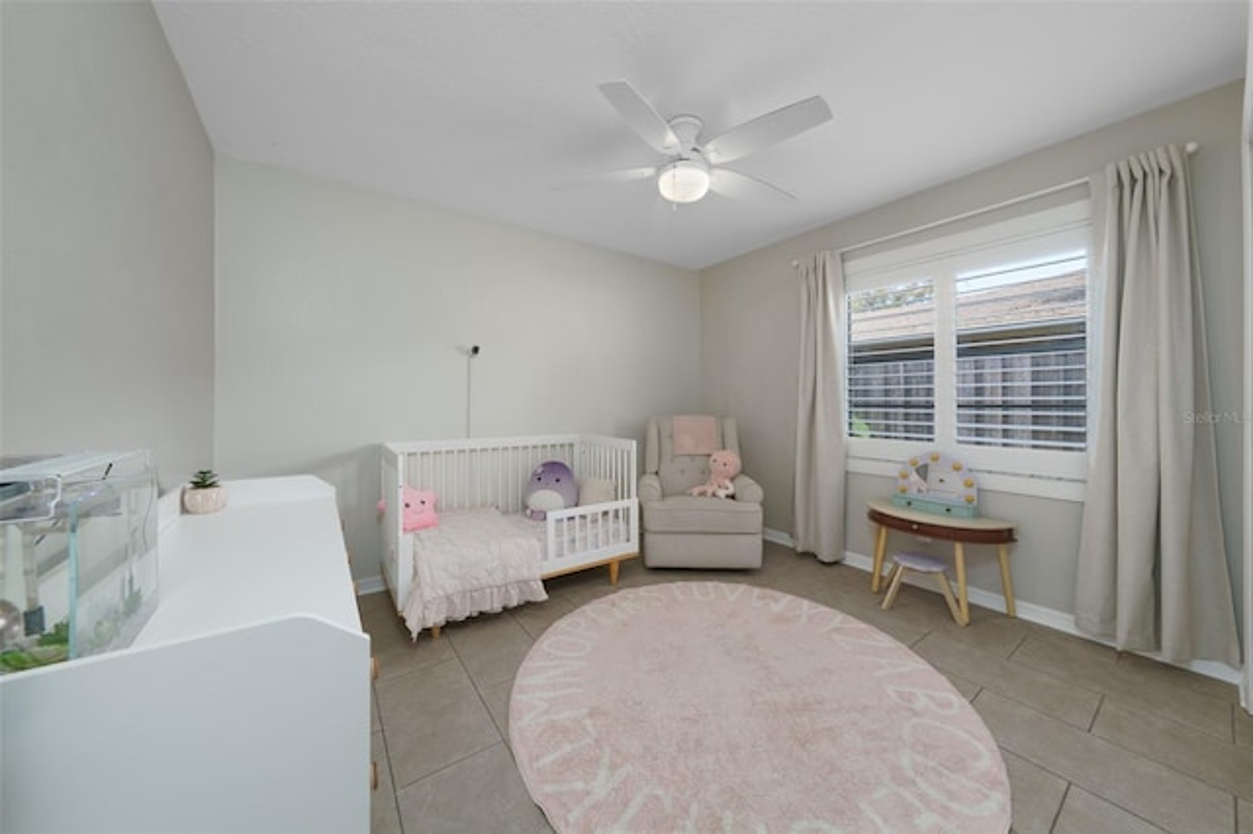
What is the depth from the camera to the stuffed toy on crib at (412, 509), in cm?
244.9
